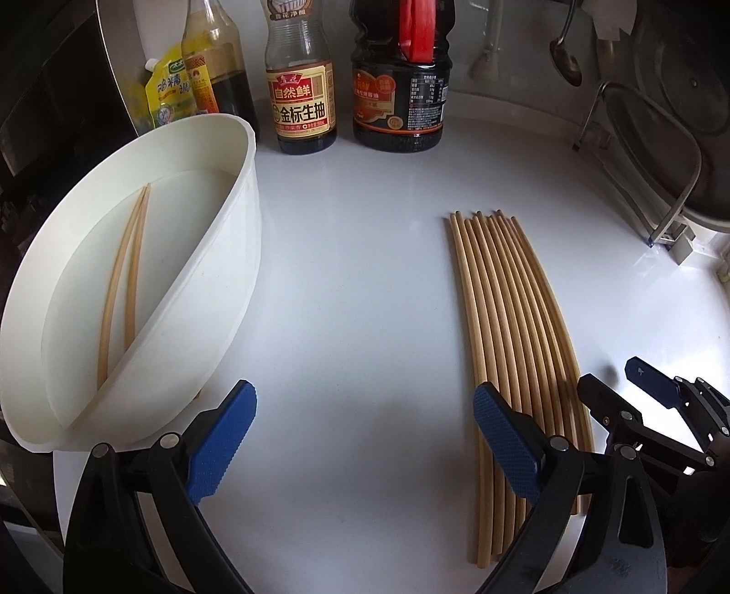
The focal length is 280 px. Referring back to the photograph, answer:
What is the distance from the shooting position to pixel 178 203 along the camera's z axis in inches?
7.68

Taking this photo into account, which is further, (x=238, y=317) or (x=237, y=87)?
(x=237, y=87)

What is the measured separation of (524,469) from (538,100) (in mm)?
487

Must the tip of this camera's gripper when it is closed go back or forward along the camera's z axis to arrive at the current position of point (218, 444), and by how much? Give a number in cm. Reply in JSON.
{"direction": "back", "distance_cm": 5.7}

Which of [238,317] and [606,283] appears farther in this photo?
[606,283]

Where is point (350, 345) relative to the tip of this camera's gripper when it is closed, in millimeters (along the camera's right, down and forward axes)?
(-8, -12, 29)

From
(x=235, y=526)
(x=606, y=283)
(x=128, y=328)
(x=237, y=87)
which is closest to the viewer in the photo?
(x=235, y=526)

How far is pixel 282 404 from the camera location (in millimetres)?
142

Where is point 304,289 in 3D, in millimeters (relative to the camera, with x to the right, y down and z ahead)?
(-40, -10, 178)

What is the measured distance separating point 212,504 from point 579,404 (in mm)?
229

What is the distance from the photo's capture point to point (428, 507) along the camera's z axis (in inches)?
4.45

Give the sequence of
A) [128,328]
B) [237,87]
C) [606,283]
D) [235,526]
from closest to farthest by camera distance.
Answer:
1. [235,526]
2. [128,328]
3. [606,283]
4. [237,87]

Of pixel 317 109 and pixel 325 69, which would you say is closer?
pixel 325 69

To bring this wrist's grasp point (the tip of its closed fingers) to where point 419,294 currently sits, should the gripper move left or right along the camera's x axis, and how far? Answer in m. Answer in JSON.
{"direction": "right", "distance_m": 0.035}

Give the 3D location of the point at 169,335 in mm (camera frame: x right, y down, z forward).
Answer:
(-73, 11, 85)

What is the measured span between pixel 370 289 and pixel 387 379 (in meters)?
0.06

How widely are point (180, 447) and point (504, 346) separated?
0.550 feet

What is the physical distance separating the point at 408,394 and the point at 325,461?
5.7 centimetres

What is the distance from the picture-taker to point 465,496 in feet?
0.38

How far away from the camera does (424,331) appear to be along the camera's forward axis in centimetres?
16.3

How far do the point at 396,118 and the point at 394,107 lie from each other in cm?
1.2

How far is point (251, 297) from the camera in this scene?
176 millimetres

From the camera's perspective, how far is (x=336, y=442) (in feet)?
0.43

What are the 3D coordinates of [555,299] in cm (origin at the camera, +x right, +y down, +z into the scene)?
(13.7, -0.4, 16.9)

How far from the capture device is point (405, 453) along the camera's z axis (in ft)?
0.42

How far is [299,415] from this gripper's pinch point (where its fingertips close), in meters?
0.04

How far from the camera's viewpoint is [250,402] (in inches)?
4.05
